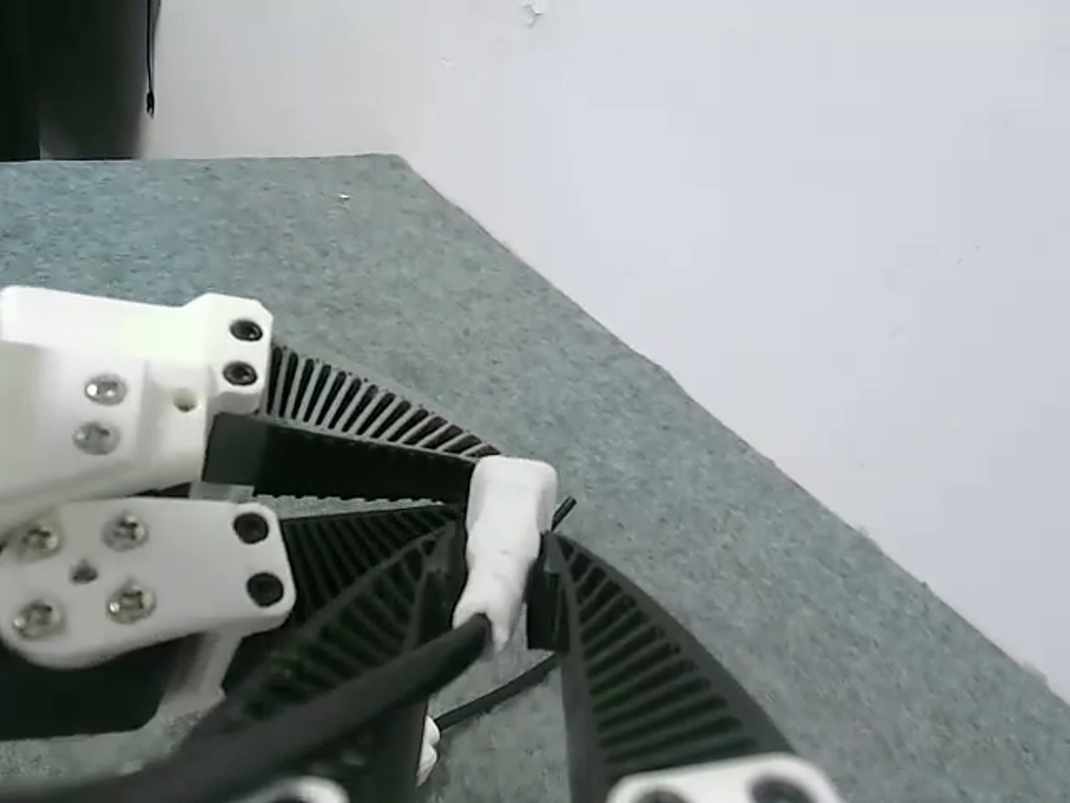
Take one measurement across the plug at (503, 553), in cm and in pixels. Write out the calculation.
Real size ~ 1.1 cm
Edge pixels: (467, 548), (536, 559)
Size in pixels = sqrt((536 - 467)**2 + (559 - 548)**2) = 70 px
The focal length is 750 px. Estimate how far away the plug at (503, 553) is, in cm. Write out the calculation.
Distance = focal length * real size / size in pixels = 750 * 1.1 / 70 = 11.8 cm
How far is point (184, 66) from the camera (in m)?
1.02
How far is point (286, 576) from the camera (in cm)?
11.5
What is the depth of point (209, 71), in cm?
97.6
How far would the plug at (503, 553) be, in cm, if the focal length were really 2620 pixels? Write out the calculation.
Distance = focal length * real size / size in pixels = 2620 * 1.1 / 70 = 41.2 cm
